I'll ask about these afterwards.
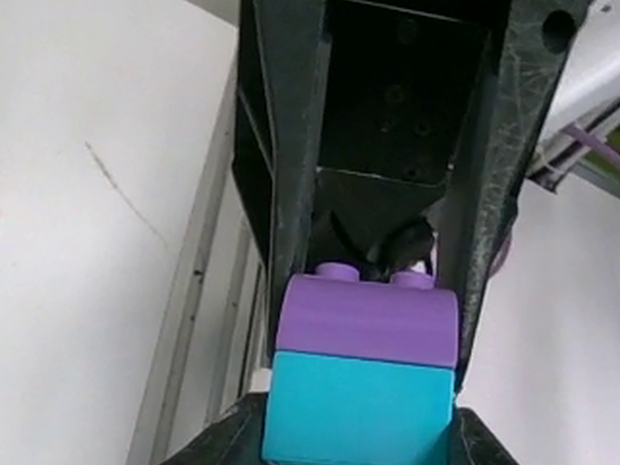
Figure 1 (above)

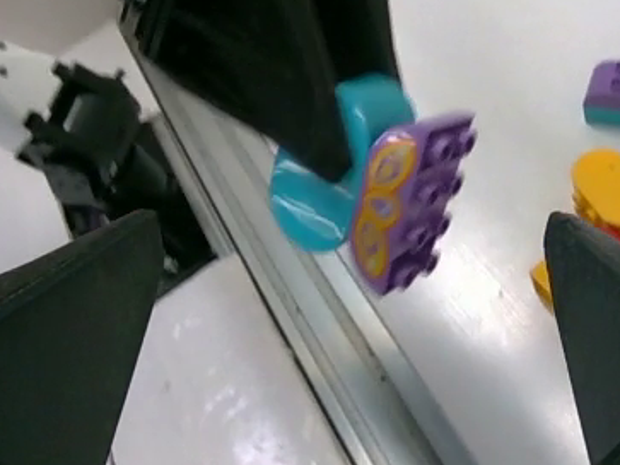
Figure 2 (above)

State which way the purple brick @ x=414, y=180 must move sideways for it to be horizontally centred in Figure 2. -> left
